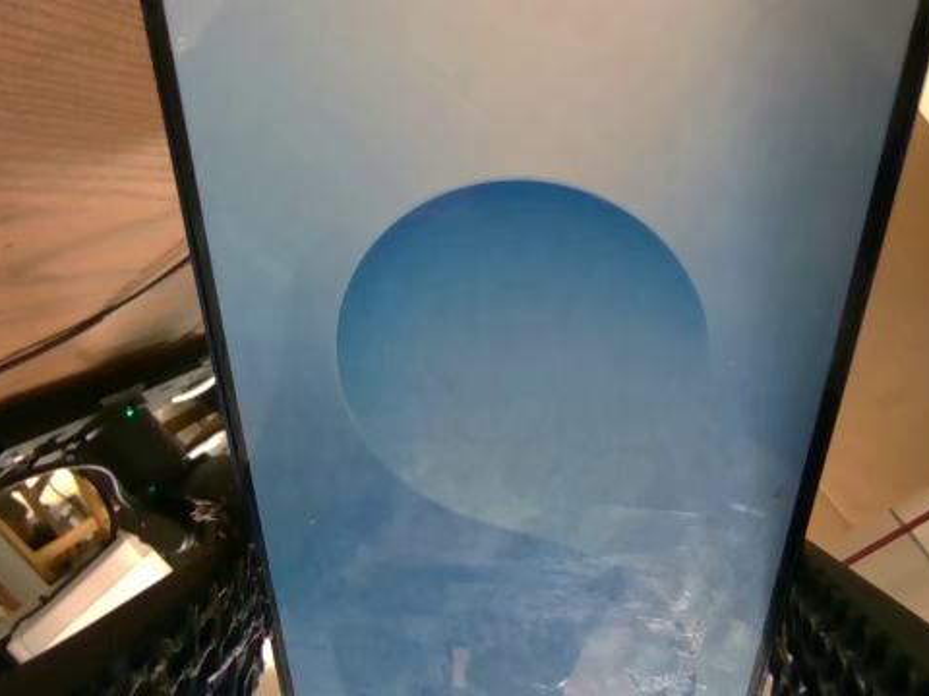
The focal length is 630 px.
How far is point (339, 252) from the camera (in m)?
0.07
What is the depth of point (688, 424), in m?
0.08
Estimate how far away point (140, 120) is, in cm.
27.0
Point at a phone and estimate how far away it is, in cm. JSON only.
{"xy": [535, 200], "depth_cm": 6.9}
